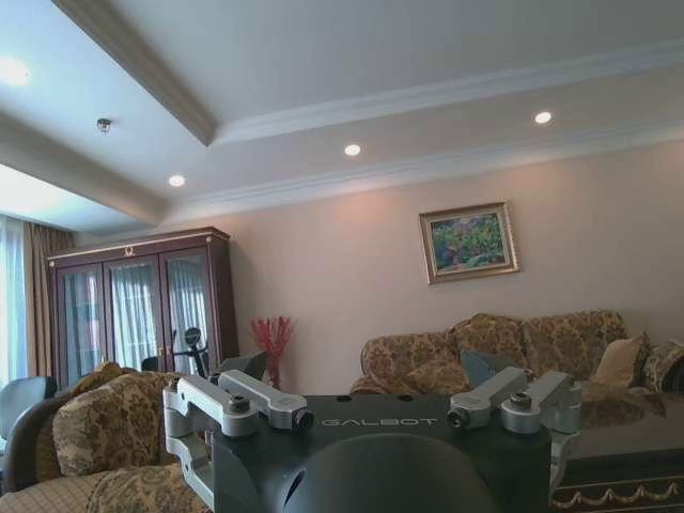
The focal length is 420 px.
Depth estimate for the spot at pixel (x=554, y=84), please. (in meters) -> ~2.906 m
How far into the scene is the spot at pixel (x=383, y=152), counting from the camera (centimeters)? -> ~371.5 cm
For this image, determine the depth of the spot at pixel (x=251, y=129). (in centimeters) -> ~307.9 cm
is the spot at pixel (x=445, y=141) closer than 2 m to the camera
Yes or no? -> No
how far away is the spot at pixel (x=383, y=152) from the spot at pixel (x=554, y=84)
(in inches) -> ~55.2 in
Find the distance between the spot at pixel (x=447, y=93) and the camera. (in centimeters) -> ~295.1 cm
